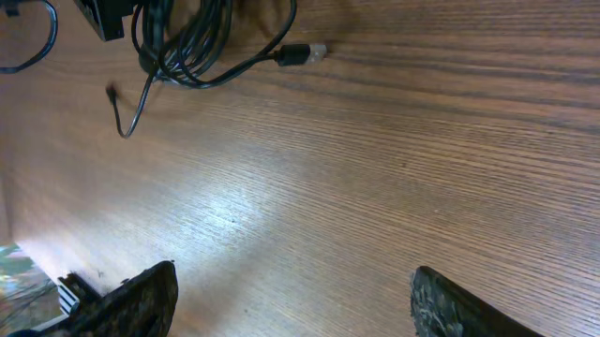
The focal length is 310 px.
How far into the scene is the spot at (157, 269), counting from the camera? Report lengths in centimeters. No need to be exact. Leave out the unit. 8
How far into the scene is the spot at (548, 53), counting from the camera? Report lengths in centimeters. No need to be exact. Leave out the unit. 13
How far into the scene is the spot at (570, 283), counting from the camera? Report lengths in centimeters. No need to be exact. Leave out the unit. 14
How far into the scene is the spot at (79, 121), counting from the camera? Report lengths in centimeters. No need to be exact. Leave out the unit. 41
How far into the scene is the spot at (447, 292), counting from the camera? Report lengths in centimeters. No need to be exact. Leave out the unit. 7
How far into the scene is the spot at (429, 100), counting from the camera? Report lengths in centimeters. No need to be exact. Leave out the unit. 16
